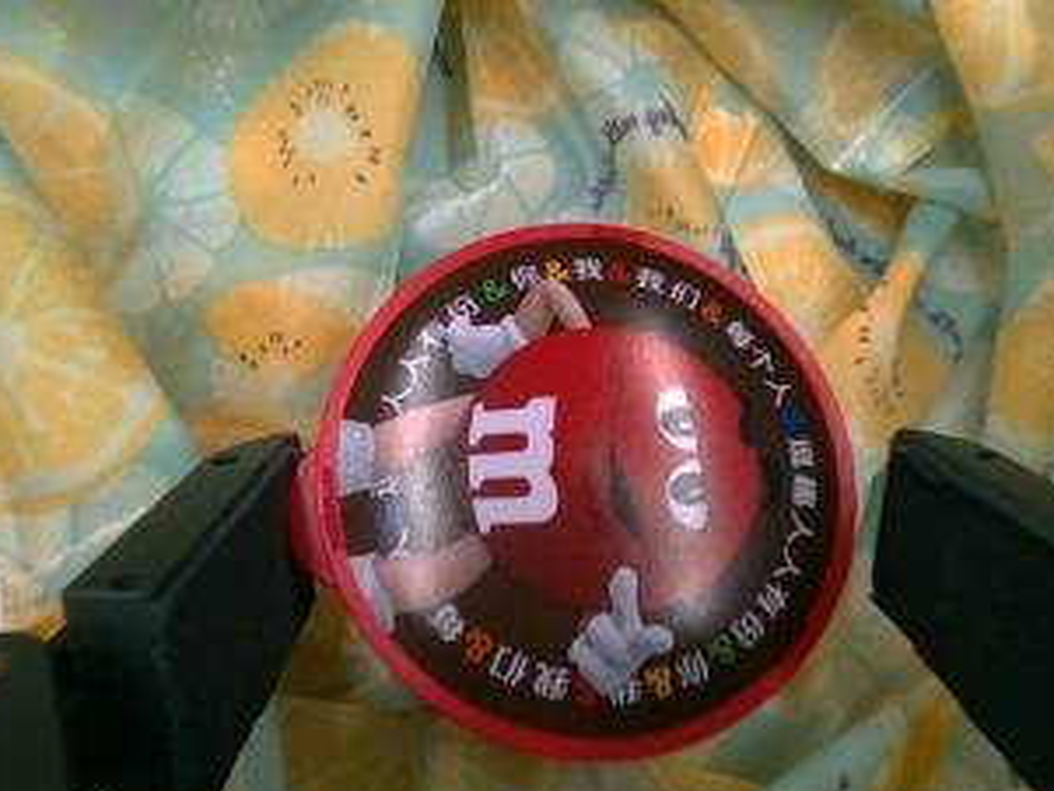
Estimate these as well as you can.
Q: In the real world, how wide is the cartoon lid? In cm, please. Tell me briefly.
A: The cartoon lid: about 6.6 cm.
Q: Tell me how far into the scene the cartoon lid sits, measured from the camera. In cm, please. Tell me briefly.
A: 9.2 cm.
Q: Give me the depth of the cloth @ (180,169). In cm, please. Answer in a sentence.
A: It's 15.6 cm away.
